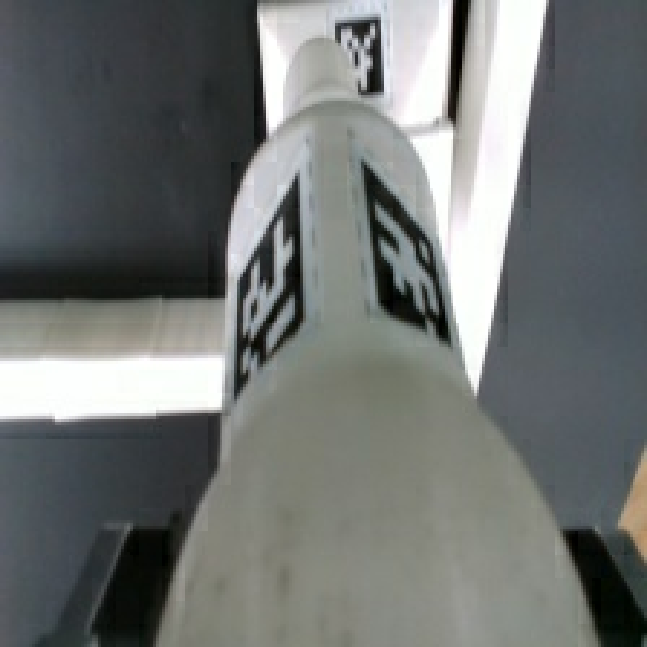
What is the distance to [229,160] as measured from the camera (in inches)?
8.95

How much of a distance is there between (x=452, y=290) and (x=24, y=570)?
29.6 cm

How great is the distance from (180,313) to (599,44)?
226 millimetres

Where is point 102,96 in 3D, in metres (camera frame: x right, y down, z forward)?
(-0.105, -0.058, 0.212)

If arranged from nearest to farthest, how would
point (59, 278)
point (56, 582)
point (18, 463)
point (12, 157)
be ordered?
1. point (12, 157)
2. point (59, 278)
3. point (18, 463)
4. point (56, 582)

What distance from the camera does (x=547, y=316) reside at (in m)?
0.276

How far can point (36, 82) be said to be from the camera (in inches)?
8.18

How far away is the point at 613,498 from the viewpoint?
33.6cm

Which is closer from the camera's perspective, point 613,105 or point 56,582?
point 613,105

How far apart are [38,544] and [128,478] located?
0.071 meters

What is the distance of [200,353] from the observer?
8.98 inches

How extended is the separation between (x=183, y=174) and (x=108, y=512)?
149mm

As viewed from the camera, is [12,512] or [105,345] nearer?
[105,345]

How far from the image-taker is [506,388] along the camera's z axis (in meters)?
0.292

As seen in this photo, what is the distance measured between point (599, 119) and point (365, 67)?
0.131m

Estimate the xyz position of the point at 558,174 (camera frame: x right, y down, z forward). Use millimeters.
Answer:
(124, -43, 246)

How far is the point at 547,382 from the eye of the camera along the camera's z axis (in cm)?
29.3

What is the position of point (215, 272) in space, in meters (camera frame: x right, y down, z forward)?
(-0.061, -0.014, 0.247)

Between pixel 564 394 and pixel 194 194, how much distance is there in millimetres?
239

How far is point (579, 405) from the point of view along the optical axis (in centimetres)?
30.3

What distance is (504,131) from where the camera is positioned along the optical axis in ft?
0.658

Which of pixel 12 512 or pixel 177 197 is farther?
pixel 12 512

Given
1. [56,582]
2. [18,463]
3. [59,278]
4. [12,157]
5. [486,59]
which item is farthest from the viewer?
[56,582]
